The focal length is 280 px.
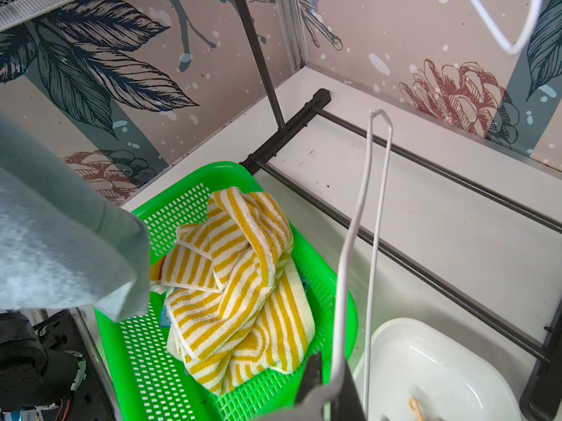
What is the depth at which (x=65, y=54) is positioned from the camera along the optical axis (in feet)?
1.808

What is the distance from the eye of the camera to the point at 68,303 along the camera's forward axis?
0.745 feet

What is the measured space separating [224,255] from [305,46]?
2.179 feet

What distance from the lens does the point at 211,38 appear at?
68.1cm

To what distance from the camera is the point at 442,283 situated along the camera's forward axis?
0.386m

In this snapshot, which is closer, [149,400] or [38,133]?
[149,400]

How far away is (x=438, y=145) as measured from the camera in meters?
0.530

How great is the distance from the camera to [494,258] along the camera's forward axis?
391 millimetres

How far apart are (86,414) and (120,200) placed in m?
0.428

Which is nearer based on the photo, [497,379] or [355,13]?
[497,379]

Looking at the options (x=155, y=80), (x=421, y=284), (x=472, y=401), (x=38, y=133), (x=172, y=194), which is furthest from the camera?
(x=155, y=80)

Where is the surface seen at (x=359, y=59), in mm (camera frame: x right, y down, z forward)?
(198, -349, 675)

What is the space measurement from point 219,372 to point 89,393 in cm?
21.4

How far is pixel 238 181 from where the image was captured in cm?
49.5

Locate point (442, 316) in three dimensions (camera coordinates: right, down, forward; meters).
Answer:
(0.231, 0.140, 0.374)

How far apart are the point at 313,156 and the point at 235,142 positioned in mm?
198

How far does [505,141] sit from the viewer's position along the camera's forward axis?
504 millimetres

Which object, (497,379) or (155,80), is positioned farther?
(155,80)

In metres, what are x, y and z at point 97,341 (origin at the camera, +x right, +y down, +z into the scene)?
(-0.285, 0.195, 0.507)

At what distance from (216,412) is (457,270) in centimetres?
38.9

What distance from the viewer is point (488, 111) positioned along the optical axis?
0.500m

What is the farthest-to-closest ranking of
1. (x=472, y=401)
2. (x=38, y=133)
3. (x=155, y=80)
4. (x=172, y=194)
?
(x=155, y=80) > (x=38, y=133) > (x=172, y=194) > (x=472, y=401)

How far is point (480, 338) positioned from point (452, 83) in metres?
0.449
